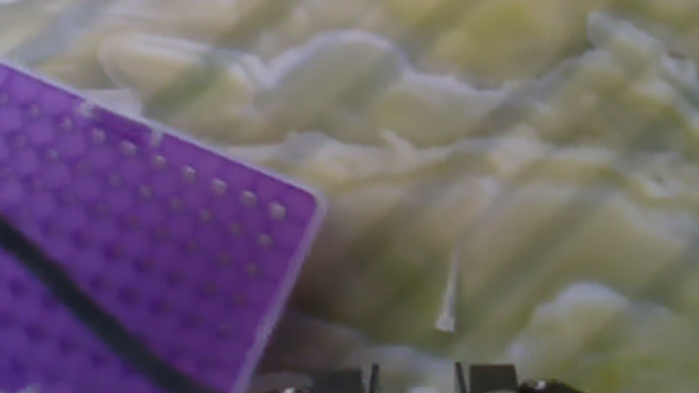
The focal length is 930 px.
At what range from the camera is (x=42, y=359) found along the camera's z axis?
264mm

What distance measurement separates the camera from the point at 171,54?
30.5 centimetres

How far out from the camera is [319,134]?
12.14 inches

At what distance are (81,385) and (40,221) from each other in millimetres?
46

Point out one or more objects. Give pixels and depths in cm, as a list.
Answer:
- holder (56,245): 26.3 cm

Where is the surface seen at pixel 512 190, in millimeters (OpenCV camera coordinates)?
(55, -2, 311)

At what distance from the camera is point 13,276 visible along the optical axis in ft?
0.861

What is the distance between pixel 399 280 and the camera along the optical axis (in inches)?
12.26

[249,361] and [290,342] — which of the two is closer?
[249,361]

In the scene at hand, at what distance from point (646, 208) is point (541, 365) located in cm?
6.4

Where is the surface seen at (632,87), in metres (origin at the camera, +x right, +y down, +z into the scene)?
(0.097, -0.037, 0.311)

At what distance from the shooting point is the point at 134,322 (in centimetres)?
26.5

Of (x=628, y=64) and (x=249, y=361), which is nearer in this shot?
(x=249, y=361)

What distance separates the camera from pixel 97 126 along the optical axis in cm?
26.2

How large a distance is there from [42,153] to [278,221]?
0.217 ft

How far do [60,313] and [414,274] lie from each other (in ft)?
0.362

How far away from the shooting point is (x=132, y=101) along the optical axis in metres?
0.306
